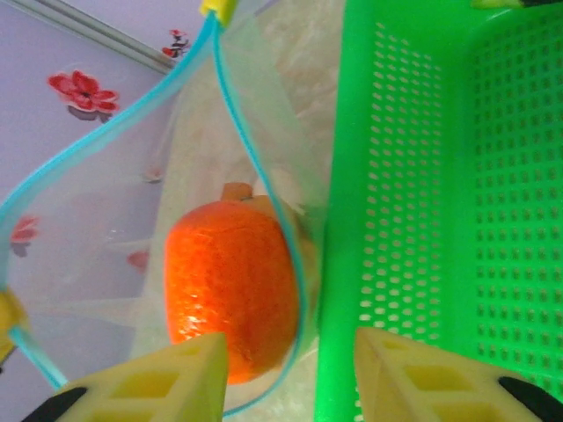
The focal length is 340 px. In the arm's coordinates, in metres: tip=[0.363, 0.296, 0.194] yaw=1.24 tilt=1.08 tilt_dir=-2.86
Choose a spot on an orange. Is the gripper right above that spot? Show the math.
Orange: pixel (230, 279)
Where the gripper would land: (501, 340)
Error right in the image ≈ -0.016 m
Error up in the image ≈ 0.019 m
Image right, in the arm's axes = (cos(yaw), sin(yaw)) = (cos(1.24), sin(1.24)) = (0.325, 0.946)
Image up, in the arm's axes = (-sin(yaw), cos(yaw)) = (-0.946, 0.325)
Move = error right × image right + error up × image up = -0.016 × (0.325, 0.946) + 0.019 × (-0.946, 0.325) = (-0.023, -0.009) m
New position = tip + move = (0.363, 0.296) + (-0.023, -0.009) = (0.340, 0.287) m
Distance to move = √((-0.023)² + (-0.009)²) = 0.025 m
Lined up (within 0.02 m)? 0.025 ≥ 0.02, so no
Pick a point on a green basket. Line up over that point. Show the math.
Green basket: pixel (444, 246)
Where the gripper would land: (501, 340)
Error right in the image ≈ -0.017 m
Error up in the image ≈ 0.058 m
Image right, in the arm's axes = (cos(yaw), sin(yaw)) = (cos(1.24), sin(1.24)) = (0.325, 0.946)
Image up, in the arm's axes = (-sin(yaw), cos(yaw)) = (-0.946, 0.325)
Move = error right × image right + error up × image up = -0.017 × (0.325, 0.946) + 0.058 × (-0.946, 0.325) = (-0.060, 0.003) m
New position = tip + move = (0.363, 0.296) + (-0.060, 0.003) = (0.303, 0.299) m
Distance to move = √((-0.060)² + 0.003²) = 0.060 m
Lined up already (within 0.02 m)? 0.060 ≥ 0.02, so no
